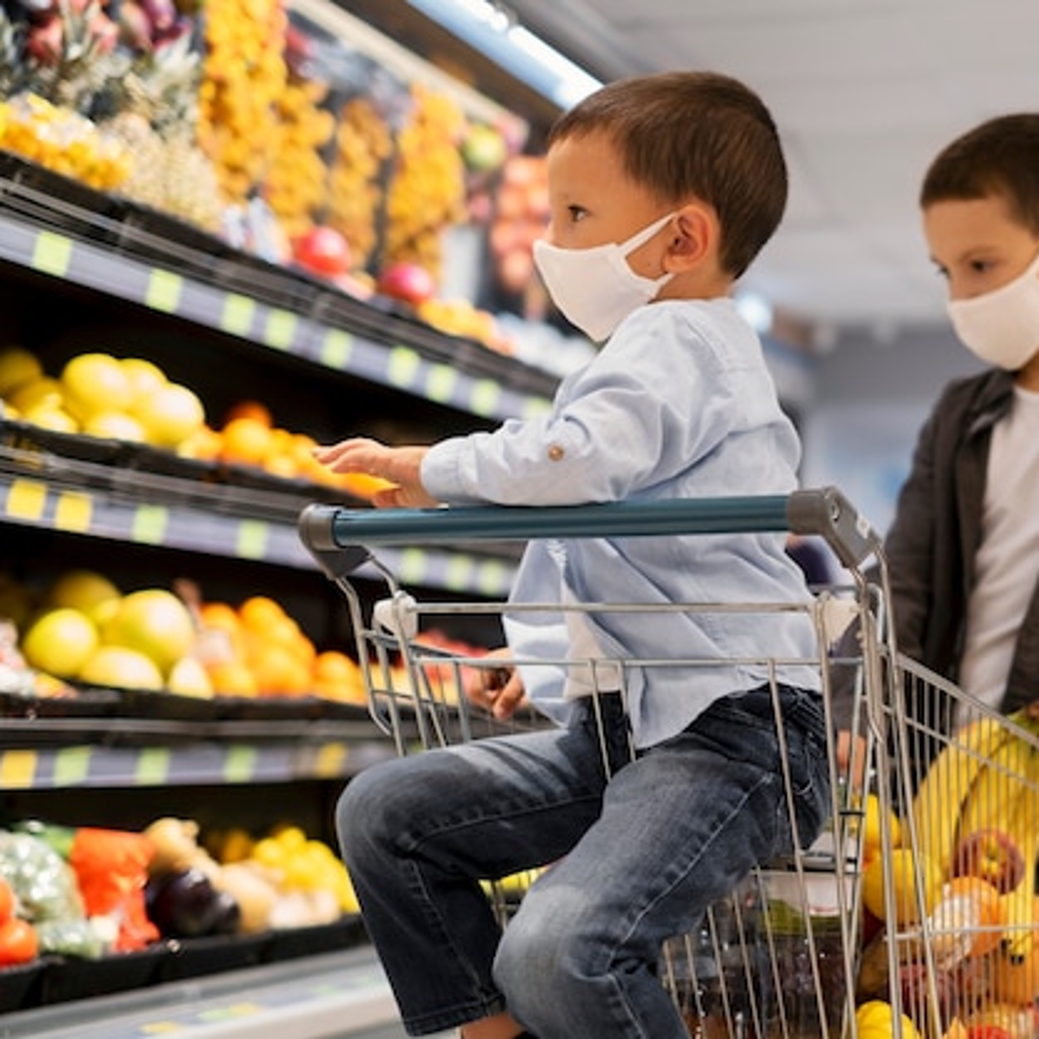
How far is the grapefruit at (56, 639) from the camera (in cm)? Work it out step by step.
Endpoints: (21, 643), (98, 643)
Real size: about 14.4 cm
Size in the image = 98 - 21 = 77 px
Focal length: about 1970 px
Distance from the camera = focal length * real size / size in the image = 1970 * 14.4 / 77 = 368.4 cm
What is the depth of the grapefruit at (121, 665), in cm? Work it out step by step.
Endpoints: (80, 669), (164, 681)
Real size: about 16.0 cm
Size in the image = sqrt((164 - 80)^2 + (681 - 669)^2) = 85 px
Distance from the camera = focal length * real size / size in the image = 1970 * 16.0 / 85 = 370.8 cm
